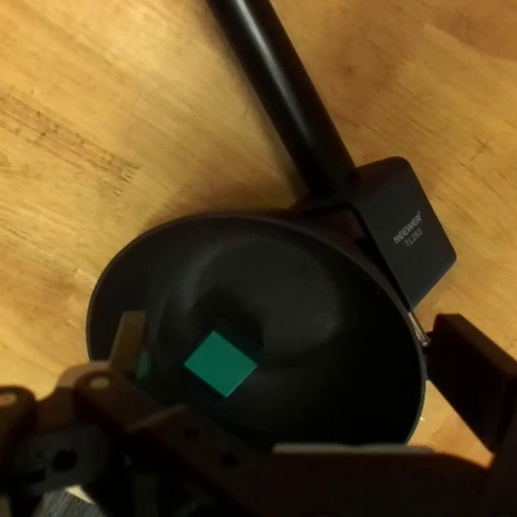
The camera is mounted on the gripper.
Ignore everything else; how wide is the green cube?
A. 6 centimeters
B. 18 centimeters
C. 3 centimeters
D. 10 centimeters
C. 3 centimeters
